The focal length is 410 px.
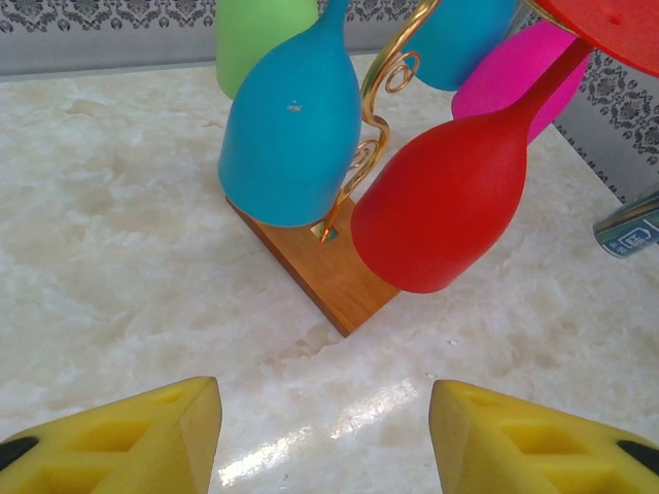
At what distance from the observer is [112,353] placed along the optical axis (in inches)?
14.31

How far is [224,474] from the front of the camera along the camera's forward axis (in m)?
0.34

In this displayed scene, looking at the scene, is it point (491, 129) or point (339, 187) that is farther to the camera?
point (339, 187)

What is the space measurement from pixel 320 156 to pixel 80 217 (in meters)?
0.32

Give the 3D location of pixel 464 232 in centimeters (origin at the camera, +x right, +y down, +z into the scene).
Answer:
(7.4, -1.0, 21.0)

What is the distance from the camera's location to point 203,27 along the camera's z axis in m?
0.57

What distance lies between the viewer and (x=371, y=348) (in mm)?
428

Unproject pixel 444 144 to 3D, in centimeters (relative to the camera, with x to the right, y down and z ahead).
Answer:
(6.1, -5.3, 20.3)

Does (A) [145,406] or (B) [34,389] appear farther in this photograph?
(B) [34,389]

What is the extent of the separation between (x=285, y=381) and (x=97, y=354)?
0.17 meters

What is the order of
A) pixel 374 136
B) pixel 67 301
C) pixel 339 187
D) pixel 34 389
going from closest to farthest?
pixel 339 187, pixel 34 389, pixel 67 301, pixel 374 136

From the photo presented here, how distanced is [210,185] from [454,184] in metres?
0.35

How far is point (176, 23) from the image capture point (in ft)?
1.80

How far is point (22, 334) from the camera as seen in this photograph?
0.35 metres

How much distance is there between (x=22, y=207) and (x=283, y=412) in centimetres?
33.5

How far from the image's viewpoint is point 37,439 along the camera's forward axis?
6.3 cm

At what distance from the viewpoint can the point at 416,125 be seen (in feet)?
2.08
